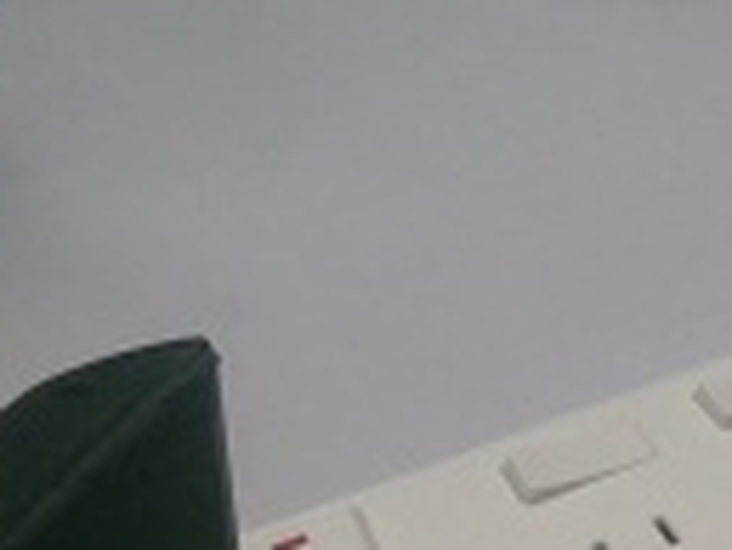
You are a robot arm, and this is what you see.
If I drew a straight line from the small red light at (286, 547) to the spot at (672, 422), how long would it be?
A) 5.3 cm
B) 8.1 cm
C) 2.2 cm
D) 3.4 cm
B) 8.1 cm
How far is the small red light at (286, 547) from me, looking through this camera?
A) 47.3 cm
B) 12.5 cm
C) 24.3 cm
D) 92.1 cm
C) 24.3 cm
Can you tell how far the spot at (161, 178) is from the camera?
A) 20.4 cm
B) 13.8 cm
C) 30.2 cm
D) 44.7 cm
D) 44.7 cm
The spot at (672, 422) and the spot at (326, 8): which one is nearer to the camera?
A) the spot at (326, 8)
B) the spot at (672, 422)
B) the spot at (672, 422)
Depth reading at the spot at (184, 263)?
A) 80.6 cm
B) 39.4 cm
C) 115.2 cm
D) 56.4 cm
B) 39.4 cm
